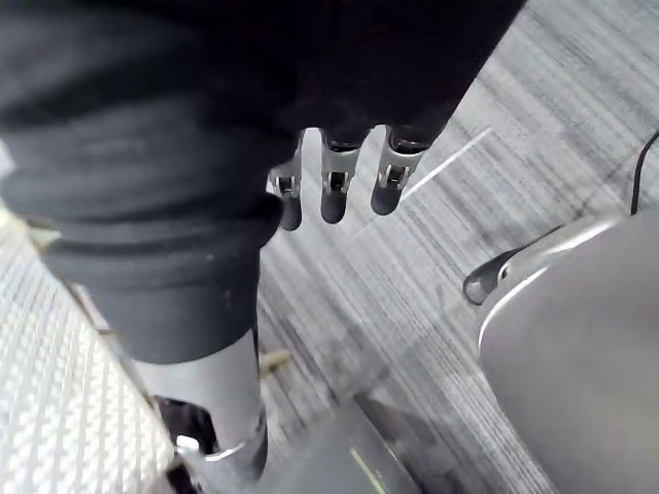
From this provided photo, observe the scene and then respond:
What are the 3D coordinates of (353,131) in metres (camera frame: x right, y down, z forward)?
(0.009, -0.036, 0.087)

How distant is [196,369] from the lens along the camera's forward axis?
0.062 meters

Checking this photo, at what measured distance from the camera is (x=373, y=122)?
83 millimetres

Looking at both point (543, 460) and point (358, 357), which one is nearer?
point (543, 460)

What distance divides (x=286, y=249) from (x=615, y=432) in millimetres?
598

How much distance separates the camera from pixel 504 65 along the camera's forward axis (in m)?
0.539

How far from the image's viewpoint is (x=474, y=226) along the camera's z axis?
0.551 meters

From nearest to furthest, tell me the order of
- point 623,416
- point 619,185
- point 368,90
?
point 368,90 → point 623,416 → point 619,185

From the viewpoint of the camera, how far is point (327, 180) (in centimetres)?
16.8

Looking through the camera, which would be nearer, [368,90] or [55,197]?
[55,197]

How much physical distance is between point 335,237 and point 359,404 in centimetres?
34.2

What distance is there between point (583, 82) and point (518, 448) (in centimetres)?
61.2

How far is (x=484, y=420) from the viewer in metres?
0.537

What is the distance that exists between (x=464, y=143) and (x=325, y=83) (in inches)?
23.28

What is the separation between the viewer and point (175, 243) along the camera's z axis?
0.161 ft

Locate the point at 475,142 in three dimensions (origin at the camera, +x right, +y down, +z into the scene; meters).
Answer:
(0.277, -0.209, 0.554)

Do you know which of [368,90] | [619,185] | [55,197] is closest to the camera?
[55,197]

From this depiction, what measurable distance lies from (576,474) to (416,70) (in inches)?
8.29

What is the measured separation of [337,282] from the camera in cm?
64.6

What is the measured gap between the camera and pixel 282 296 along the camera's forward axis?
27.29 inches

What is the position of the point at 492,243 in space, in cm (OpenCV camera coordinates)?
(30.0, -2.8, 54.0)

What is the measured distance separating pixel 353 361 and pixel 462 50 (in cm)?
61.8
